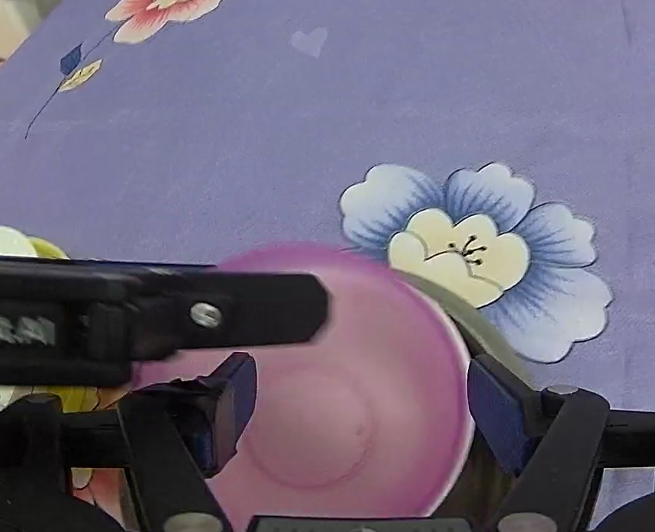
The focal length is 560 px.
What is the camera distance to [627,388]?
0.200 m

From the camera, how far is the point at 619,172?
261 mm

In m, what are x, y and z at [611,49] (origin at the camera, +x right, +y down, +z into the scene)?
(0.183, -0.138, 0.318)

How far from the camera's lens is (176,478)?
70 mm

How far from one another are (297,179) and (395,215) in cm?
6.4

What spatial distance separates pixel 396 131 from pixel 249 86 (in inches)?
4.85

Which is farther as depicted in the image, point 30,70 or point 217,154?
point 30,70

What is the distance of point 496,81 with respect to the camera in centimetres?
32.4

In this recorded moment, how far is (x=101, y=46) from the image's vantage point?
1.612ft

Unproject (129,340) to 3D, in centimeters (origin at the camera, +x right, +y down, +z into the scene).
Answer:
(-3.4, 1.3, 9.2)

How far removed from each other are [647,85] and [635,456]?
292 millimetres

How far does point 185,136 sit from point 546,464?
13.37 inches

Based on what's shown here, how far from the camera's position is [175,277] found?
0.102 meters

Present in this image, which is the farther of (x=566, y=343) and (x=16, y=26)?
(x=16, y=26)

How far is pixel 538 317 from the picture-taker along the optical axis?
9.04 inches

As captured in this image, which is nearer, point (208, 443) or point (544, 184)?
point (208, 443)

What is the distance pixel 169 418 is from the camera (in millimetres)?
89

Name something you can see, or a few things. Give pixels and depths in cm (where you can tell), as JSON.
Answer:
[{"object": "purple floral tablecloth", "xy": [440, 70], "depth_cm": 34.2}, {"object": "pink bowl", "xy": [350, 405]}]
